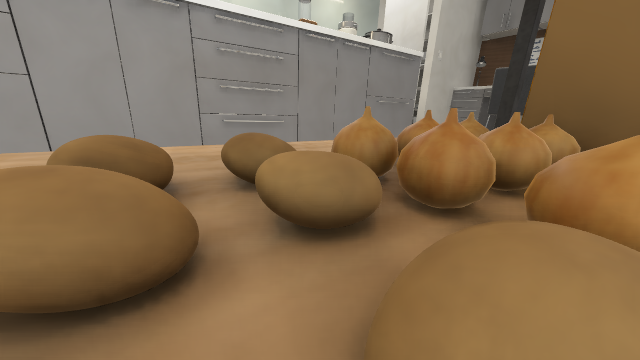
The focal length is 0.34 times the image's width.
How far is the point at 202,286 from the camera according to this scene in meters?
0.10

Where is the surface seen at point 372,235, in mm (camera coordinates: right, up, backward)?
(32, -33, -142)

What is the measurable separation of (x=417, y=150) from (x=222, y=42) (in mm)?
1591

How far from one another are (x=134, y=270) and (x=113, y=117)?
1.57 m

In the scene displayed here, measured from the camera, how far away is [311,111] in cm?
181.3

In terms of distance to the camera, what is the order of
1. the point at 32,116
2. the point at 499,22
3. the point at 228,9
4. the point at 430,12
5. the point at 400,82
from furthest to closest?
the point at 430,12, the point at 499,22, the point at 400,82, the point at 228,9, the point at 32,116

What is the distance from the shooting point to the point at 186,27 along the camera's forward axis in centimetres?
128.3

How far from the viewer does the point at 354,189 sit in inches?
4.90

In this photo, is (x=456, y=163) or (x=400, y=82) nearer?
(x=456, y=163)

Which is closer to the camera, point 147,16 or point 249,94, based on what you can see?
point 147,16

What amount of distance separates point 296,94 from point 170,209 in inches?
68.53

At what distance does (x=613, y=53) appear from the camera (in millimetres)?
278

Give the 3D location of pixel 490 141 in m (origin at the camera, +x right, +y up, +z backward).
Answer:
(0.163, 0.037, -0.226)

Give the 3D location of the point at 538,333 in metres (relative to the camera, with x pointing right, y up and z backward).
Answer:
(0.034, -0.024, -0.037)

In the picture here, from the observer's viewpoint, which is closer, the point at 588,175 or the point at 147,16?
the point at 588,175

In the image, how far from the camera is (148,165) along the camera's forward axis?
0.17 meters

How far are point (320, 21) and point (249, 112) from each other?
1.42m

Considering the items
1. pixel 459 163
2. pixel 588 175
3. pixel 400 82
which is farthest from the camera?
pixel 400 82

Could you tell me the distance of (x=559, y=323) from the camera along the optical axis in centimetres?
3.7

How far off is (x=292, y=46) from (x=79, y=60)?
1.12m

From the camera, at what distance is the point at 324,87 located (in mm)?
1817

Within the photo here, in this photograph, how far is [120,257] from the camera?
0.243 ft

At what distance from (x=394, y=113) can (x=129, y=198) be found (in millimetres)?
2428
